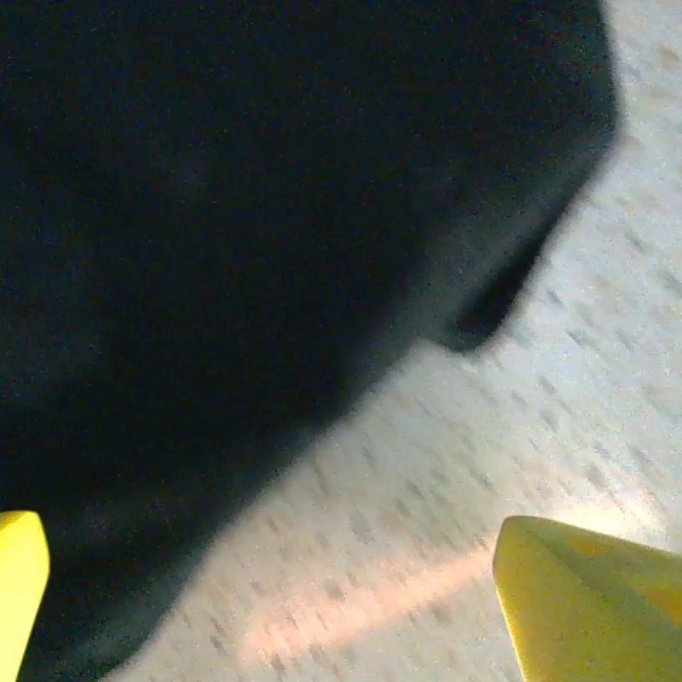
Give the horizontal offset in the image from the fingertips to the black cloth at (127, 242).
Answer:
3.1 centimetres to the left.
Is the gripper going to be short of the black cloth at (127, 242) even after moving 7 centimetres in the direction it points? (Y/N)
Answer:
N.
